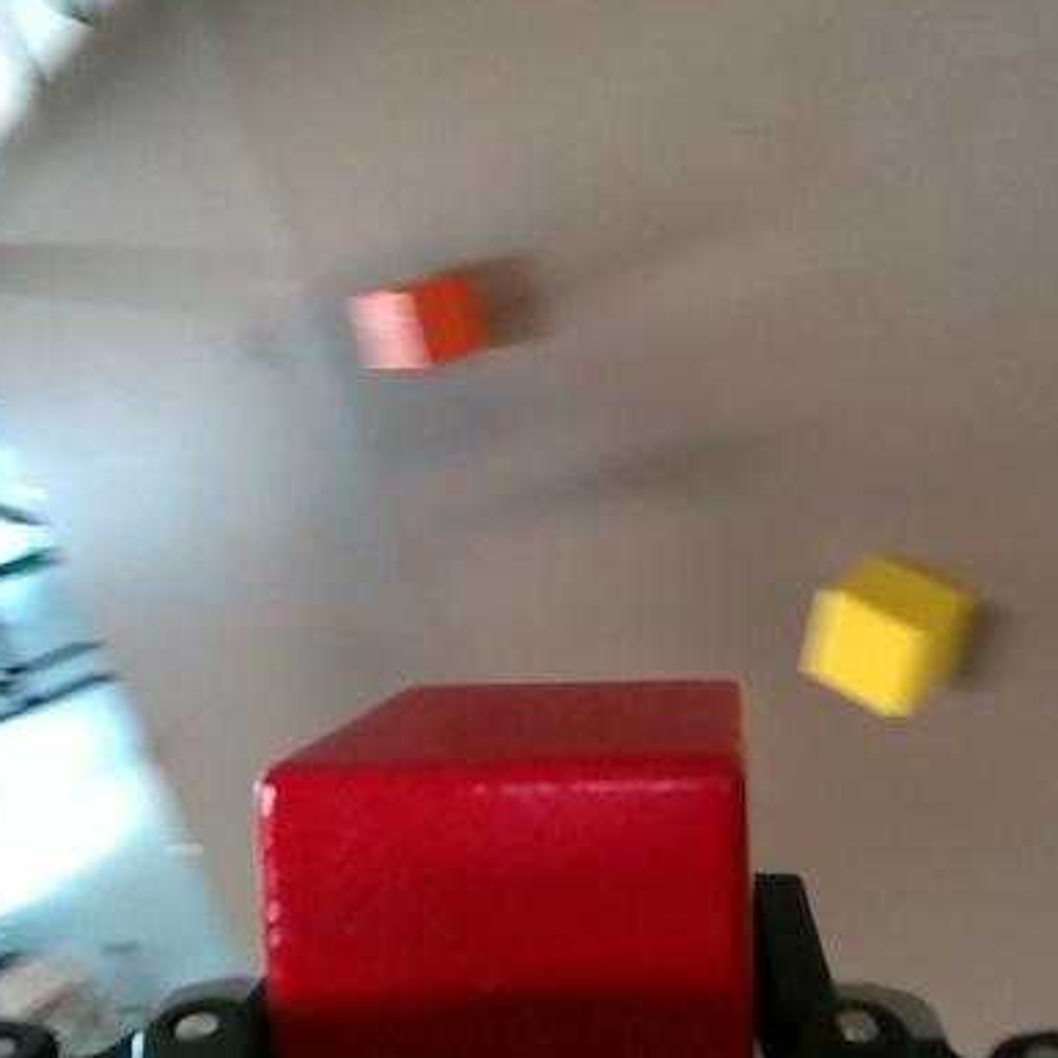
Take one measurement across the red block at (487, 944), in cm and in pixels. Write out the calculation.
Real size: about 5.1 cm
Edges: (268, 950), (749, 937)
Size in the image = sqrt((749 - 268)^2 + (950 - 937)^2) = 481 px
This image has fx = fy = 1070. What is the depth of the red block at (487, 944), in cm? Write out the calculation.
Depth = focal length * real size / size in the image = 1070 * 5.1 / 481 = 11.3 cm
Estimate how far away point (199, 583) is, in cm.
107.2
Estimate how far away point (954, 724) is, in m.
0.524
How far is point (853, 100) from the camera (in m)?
0.451
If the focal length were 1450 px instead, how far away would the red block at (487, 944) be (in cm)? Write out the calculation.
Depth = focal length * real size / size in the image = 1450 * 5.1 / 481 = 15.4 cm
